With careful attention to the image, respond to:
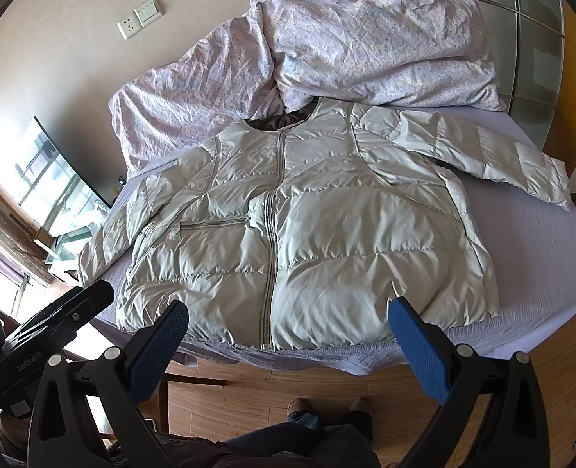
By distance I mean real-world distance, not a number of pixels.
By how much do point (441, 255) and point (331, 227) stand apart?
139mm

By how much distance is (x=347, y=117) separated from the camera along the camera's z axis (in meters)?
0.484

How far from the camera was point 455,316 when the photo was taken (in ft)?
0.638

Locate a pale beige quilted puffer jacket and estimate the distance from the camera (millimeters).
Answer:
(321, 236), 283 millimeters

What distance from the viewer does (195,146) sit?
63.6 centimetres

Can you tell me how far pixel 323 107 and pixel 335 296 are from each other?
0.448 meters

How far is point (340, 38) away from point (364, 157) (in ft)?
1.050

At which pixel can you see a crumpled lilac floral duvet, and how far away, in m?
[352,52], 0.425 m

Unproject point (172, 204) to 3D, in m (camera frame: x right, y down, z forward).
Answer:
(-0.234, -0.059, 0.444)

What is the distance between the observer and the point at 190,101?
0.535m

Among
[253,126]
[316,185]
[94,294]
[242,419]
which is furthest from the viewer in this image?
[242,419]

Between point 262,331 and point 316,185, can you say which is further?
point 316,185

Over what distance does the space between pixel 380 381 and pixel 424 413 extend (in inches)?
10.06

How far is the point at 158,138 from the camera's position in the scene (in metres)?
0.624

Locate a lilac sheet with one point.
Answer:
[555,291]

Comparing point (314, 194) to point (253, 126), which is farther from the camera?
point (253, 126)

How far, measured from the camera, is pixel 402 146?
1.169ft

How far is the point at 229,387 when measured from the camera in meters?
0.955

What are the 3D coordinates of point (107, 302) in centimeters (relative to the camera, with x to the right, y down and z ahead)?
(-12.4, 4.7, 12.7)

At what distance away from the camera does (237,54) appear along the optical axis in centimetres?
48.1
